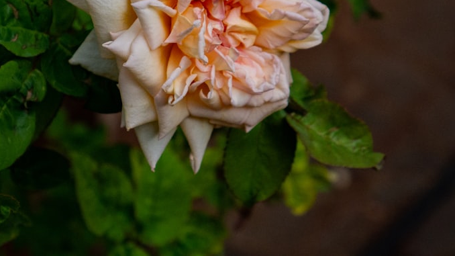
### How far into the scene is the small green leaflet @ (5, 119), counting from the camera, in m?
0.355 metres

